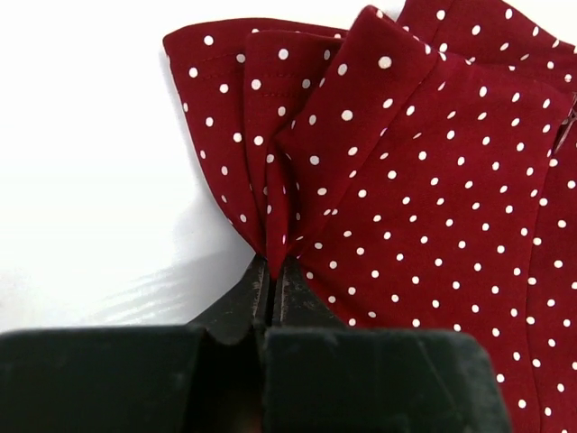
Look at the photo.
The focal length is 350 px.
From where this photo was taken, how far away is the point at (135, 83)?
12.8 cm

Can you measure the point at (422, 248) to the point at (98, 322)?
13.8 cm

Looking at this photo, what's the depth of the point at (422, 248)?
15.3 cm

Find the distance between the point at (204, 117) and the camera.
13.4 cm

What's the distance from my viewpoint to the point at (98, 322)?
14.0 cm

